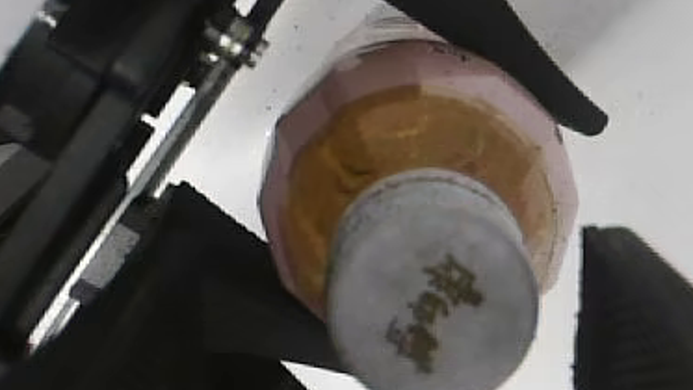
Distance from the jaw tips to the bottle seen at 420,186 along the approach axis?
0.016 m
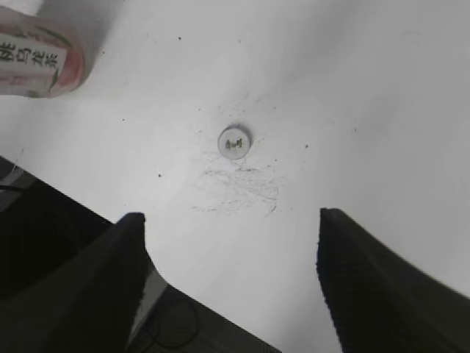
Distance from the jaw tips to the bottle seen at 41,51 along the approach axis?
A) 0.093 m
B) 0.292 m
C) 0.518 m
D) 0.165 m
D) 0.165 m
